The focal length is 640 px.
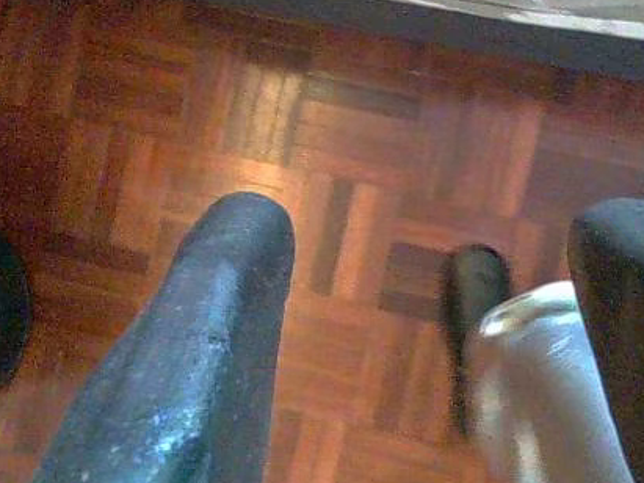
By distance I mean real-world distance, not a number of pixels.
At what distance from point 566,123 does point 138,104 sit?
0.47 m

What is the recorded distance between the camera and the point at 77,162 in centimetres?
73.9

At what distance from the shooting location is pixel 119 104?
724 millimetres

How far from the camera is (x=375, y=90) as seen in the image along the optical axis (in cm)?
67.2

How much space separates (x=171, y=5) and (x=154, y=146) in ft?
0.52

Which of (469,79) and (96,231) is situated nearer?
(469,79)

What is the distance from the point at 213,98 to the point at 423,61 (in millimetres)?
235

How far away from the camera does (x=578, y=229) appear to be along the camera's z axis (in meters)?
0.10

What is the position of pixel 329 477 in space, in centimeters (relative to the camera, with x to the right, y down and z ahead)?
(1.0, 26.0, 72.1)

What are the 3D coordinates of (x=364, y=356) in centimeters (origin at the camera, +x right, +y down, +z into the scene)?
(4.7, 12.6, 70.4)

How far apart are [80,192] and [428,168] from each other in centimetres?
39.4

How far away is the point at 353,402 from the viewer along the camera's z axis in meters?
0.71

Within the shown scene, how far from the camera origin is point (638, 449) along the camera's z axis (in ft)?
0.26

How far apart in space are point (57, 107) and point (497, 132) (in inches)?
19.50

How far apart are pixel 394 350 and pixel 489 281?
0.13m

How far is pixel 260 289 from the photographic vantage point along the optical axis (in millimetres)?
78

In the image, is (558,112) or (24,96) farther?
(24,96)

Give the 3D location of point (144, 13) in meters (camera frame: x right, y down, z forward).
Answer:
(-0.198, -0.255, 0.708)

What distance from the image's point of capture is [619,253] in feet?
0.27

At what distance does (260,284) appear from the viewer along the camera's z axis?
7.9 cm
